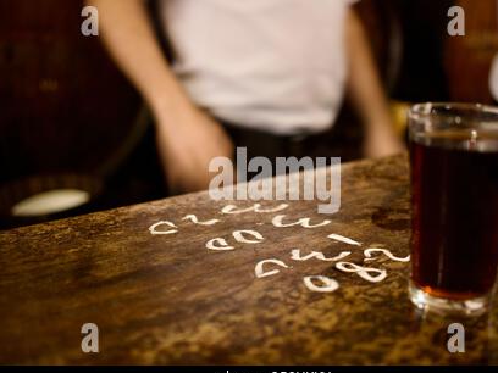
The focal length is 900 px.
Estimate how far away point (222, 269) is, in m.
0.530
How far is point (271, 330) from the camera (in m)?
0.469
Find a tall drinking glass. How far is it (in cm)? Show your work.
Position in the image: (460, 200)
Endpoints: (448, 312), (472, 105)
Size in pixels = sqrt((472 - 448)**2 + (312 - 105)**2) = 208 px
Real size ~ 11.3 cm
Depth = focal length * real size / size in pixels = 900 * 11.3 / 208 = 48.9 cm
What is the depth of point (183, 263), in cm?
53.7
